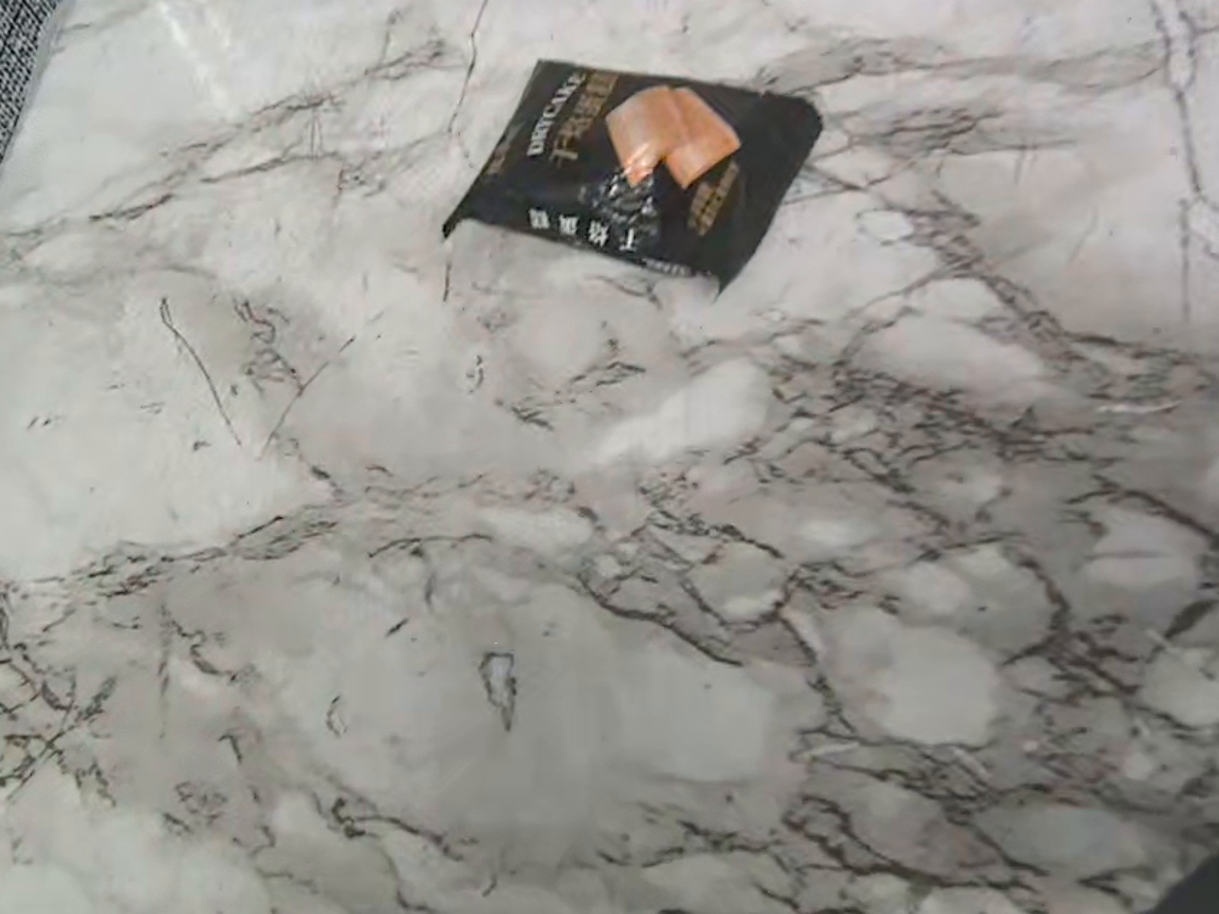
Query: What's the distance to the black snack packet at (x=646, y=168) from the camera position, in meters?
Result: approximately 0.221 meters
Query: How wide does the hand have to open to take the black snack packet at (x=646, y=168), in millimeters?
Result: approximately 41 millimeters
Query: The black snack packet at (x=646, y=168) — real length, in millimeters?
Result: approximately 68 millimeters
